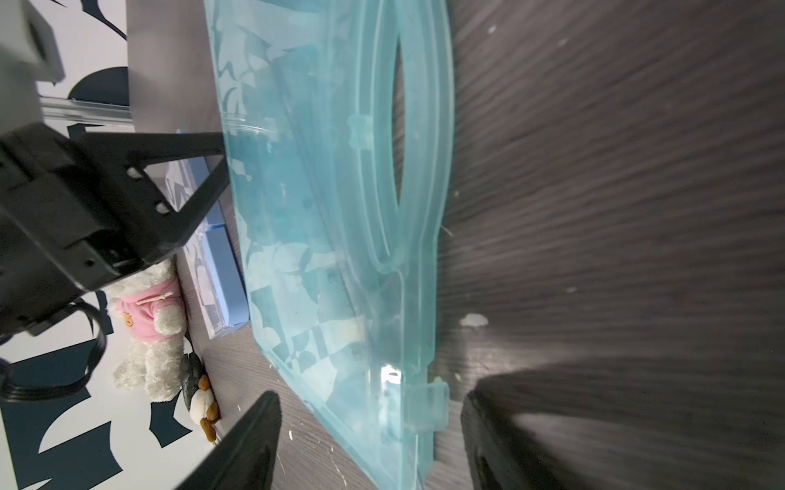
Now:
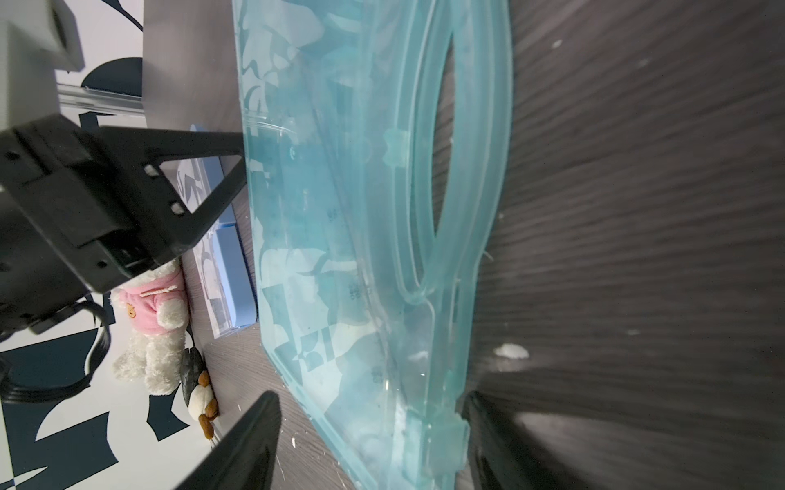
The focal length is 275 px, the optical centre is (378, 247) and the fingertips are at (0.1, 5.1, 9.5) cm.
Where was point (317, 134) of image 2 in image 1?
[289, 128]
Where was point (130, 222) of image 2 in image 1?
[116, 223]
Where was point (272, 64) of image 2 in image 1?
[247, 65]
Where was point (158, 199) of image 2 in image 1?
[142, 200]
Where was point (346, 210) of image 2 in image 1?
[319, 199]
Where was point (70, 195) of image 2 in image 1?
[54, 199]
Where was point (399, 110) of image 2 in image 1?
[360, 96]
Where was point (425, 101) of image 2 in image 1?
[384, 89]
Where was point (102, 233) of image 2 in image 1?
[88, 233]
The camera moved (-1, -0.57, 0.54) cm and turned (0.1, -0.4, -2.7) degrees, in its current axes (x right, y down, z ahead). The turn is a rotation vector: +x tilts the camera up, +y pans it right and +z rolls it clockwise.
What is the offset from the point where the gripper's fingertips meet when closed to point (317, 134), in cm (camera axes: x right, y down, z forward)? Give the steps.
Match in image 1: (289, 128)
Lens distortion: small
Without the rotation = (289, 128) rotated by (-0.1, 0.4, 2.7) degrees = (297, 125)
Disparity in x = 297 − 317 = -20 px
Pixels from centre = 297 − 378 = -81 px
Depth = (focal length × move right − pixels from centre × move ahead) ÷ disparity = (275 × (-1) − (-81) × 0.54) ÷ (-20) = (-275 − (-43.74)) ÷ (-20) = -231.26 ÷ (-20) = 11.6 cm
Right of the camera ≈ -2.6 cm
Down from the camera ≈ -4.4 cm
From the fingertips = (right, down, depth) − fingertips = (-2.6, -4.4, 11.6) − (0.1, 5.1, 9.5) = (-2.7, -9.5, 2.1) cm
Is that point where the fingertips would close? no
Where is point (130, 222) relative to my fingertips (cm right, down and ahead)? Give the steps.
Match in image 1: (116, 223)
Lens distortion: small
Without the rotation = (116, 223) rotated by (-0.1, 0.4, 2.7) degrees = (121, 211)
Disparity in y = 211 − 222 = -11 px
Pixels from centre = 211 − 247 = -36 px
Depth = (focal length × move down − pixels from centre × move ahead) ÷ disparity = (275 × (-0.57) − (-36) × 0.54) ÷ (-11) = (-156.75 − (-19.44)) ÷ (-11) = -137.31 ÷ (-11) = 12.5 cm
Right of the camera = (x − centre x) × depth ÷ focal length = (130 − 378) × 12.5 ÷ 275 = -11.3 cm
Down from the camera = (y − centre y) × depth ÷ focal length = (222 − 247) × 12.5 ÷ 275 = -1.1 cm
From the fingertips = (right, down, depth) − fingertips = (-11.3, -1.1, 12.5) − (0.1, 5.1, 9.5) = (-11.4, -6.2, 3.0) cm
Is that point where the fingertips would close? no
